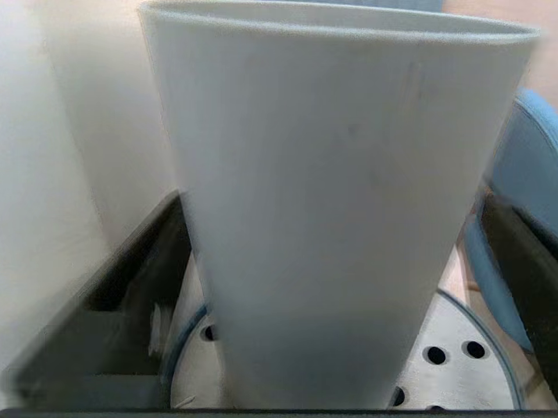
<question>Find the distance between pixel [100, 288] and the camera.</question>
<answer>~87 millimeters.</answer>
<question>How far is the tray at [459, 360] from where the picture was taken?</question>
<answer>~132 millimeters.</answer>
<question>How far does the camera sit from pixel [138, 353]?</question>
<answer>~82 millimeters.</answer>
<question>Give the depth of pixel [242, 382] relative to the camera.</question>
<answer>~109 millimeters.</answer>
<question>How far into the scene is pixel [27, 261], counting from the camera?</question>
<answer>~90 millimeters.</answer>
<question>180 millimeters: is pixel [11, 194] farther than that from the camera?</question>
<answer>No.</answer>
